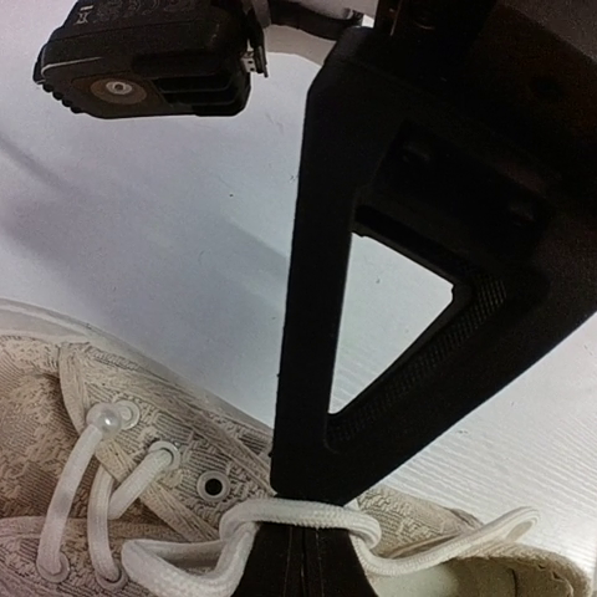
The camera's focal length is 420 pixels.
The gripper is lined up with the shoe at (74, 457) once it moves 2.3 in left and 0.5 in up.
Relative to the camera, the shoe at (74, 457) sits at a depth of 3.5 in.
